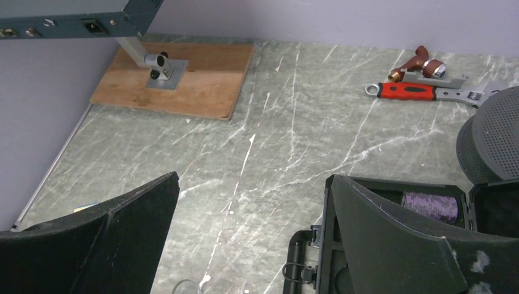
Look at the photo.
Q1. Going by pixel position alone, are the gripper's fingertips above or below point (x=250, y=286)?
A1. above

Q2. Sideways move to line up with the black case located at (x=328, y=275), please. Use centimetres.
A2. right 10.3

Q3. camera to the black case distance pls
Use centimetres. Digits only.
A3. 39.7

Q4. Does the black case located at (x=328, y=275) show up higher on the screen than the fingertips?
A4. no

